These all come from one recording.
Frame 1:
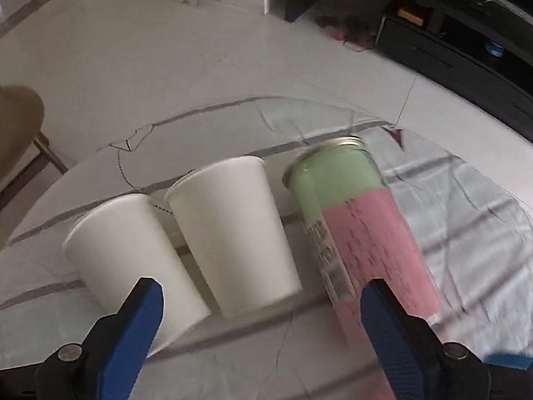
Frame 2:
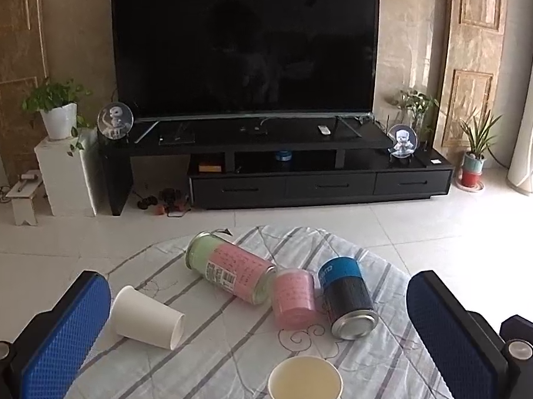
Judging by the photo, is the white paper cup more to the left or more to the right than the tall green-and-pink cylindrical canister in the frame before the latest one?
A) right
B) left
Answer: B
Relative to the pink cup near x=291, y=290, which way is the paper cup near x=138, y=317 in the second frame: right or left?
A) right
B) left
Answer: B
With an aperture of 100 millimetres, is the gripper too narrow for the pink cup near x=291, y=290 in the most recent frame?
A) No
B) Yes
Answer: A
